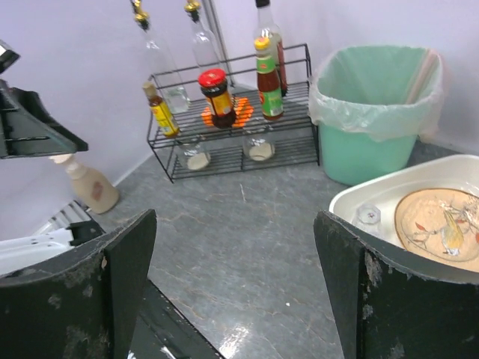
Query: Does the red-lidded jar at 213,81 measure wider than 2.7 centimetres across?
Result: yes
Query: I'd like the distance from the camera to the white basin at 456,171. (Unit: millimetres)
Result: Looks like 623 millimetres.
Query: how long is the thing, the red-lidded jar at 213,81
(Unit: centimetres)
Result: Probably 14.4 centimetres.
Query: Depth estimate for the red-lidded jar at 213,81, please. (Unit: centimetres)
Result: The red-lidded jar at 213,81 sits about 65.2 centimetres away.
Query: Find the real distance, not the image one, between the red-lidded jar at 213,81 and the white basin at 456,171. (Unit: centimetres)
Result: That's roughly 56.3 centimetres.
